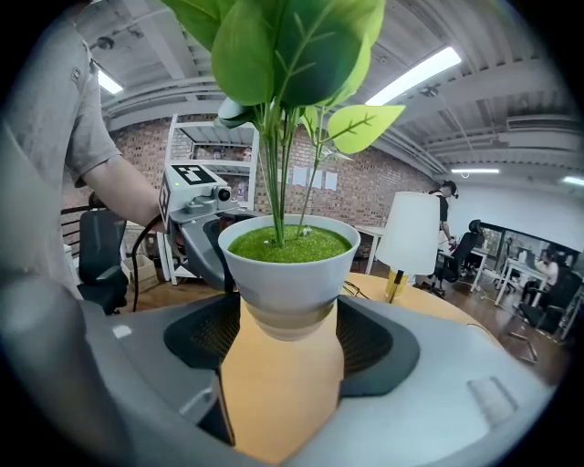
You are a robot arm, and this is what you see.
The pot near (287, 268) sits 6 cm from the camera.
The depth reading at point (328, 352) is 26 cm.
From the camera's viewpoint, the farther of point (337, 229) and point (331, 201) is point (331, 201).
